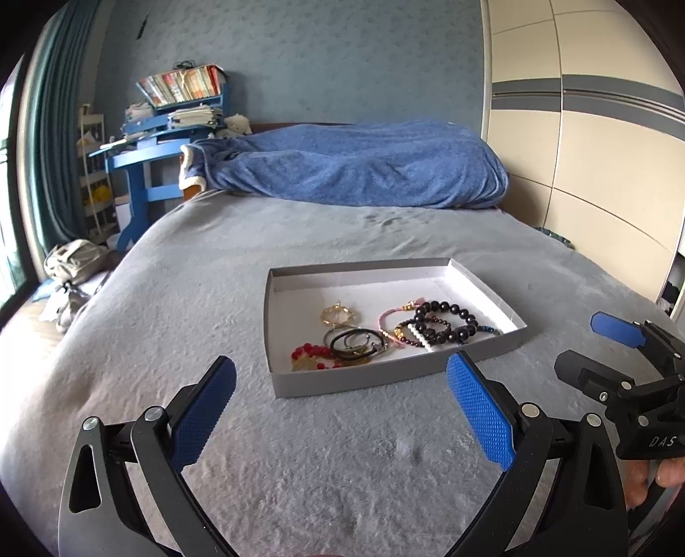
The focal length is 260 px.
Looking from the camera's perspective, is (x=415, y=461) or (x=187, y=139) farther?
(x=187, y=139)

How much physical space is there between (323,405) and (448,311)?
21.7 cm

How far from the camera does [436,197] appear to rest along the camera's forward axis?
0.949 meters

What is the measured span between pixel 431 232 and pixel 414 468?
1.953ft

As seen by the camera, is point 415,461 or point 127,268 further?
point 127,268

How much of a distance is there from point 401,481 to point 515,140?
2022 mm

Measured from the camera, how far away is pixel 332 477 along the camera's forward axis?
15.2cm

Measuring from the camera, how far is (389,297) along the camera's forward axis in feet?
1.193

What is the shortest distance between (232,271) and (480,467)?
0.429 meters

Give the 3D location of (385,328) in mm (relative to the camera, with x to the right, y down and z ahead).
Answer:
(50, 54, 308)

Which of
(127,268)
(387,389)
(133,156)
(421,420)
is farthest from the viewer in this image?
(133,156)

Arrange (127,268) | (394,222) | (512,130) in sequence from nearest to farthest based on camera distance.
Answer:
(127,268)
(394,222)
(512,130)

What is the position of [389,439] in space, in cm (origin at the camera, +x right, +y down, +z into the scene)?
(3.7, 12.5, 18.2)

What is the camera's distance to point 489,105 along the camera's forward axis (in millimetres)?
1507

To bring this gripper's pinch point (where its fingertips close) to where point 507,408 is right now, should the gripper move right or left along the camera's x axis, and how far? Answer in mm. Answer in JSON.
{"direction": "right", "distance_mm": 53}

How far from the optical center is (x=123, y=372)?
199mm

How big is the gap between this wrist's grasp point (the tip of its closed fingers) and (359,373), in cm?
9.4

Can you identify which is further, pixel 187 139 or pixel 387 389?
pixel 187 139

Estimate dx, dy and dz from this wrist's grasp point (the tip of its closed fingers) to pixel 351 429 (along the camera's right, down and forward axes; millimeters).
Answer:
(7, 83, 60)

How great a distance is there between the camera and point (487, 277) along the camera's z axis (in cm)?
44.8

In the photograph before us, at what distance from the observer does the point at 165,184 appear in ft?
4.932

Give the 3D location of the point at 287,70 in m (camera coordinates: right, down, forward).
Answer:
(-0.367, -1.399, 1.293)

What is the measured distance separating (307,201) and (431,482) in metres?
0.947

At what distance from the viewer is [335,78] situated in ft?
4.496

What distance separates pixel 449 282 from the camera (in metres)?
0.408

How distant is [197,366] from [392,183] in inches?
36.56

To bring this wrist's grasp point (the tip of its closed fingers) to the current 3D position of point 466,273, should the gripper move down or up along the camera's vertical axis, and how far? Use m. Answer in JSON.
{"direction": "up", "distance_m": 0.050}
